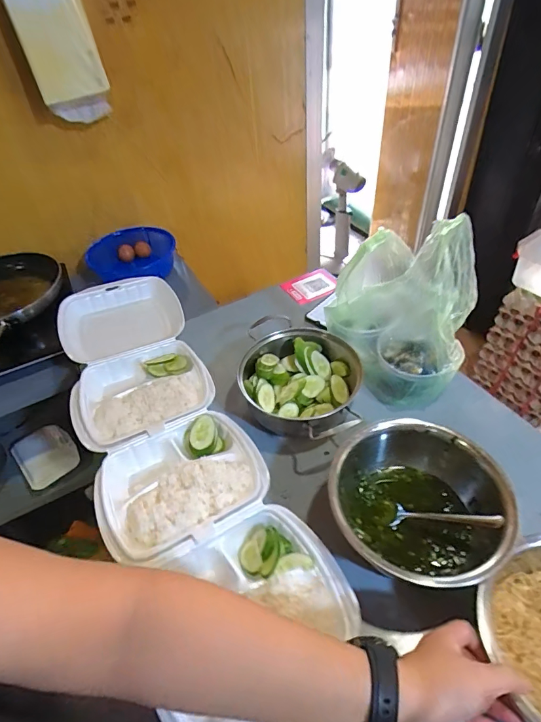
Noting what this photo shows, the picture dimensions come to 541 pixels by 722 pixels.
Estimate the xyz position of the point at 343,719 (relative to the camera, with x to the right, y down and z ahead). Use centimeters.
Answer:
(5.5, 27.1, 31.1)

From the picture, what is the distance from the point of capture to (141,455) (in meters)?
0.633

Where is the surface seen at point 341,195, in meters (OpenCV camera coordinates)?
(0.422, -0.983, 2.451)

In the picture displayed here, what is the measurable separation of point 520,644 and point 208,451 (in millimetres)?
427

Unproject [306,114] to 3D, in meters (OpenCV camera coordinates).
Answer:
(0.113, -0.778, 1.300)

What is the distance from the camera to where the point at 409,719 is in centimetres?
31.0

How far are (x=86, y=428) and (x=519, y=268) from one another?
1575 millimetres

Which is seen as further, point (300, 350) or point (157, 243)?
point (157, 243)

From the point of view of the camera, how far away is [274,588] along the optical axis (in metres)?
0.471

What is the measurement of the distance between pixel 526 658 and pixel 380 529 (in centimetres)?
19.0

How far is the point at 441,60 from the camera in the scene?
1805 millimetres

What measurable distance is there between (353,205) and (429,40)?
0.844m

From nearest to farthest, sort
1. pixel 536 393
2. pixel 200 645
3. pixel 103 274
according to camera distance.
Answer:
1. pixel 200 645
2. pixel 103 274
3. pixel 536 393

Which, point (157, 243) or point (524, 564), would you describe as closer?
point (524, 564)

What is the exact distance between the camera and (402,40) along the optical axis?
202.4 cm

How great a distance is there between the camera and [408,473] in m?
0.601

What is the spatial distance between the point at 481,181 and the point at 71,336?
5.863ft

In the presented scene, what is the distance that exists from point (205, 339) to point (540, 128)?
1.426 m

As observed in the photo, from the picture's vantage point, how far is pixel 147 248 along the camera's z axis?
3.784 ft

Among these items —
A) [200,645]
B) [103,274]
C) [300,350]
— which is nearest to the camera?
[200,645]

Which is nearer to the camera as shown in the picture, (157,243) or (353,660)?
(353,660)

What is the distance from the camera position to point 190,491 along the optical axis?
0.554 m

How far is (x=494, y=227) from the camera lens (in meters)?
1.791
